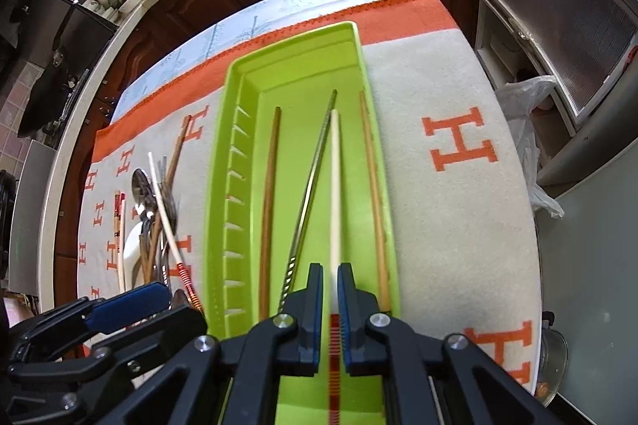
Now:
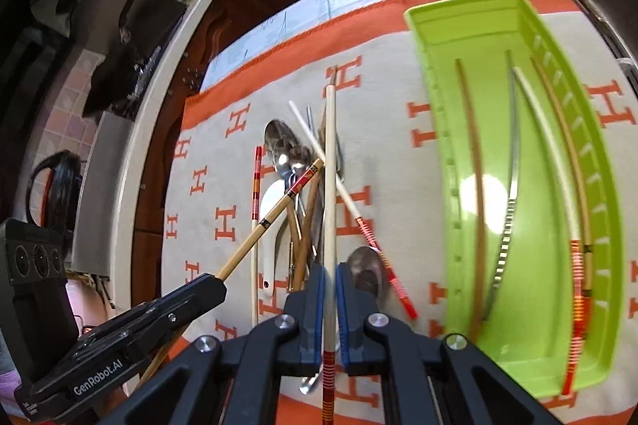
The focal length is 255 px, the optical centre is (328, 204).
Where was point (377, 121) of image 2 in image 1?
[202, 174]
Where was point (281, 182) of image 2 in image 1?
[140, 225]
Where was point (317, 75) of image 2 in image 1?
[177, 124]
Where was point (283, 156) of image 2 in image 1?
[142, 202]
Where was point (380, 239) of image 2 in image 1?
[194, 282]
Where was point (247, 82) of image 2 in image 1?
[136, 123]
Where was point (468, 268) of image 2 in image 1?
[254, 314]
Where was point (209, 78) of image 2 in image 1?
[118, 110]
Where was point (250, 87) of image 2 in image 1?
[137, 128]
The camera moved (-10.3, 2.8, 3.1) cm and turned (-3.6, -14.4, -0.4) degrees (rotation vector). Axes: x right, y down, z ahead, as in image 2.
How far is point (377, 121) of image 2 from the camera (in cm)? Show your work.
In image 1: (202, 174)
Lens distortion: too large to triangulate
Depth ~ 20.9 cm
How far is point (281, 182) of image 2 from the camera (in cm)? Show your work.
In image 1: (140, 225)
Lens distortion: too large to triangulate
Depth ~ 24.6 cm
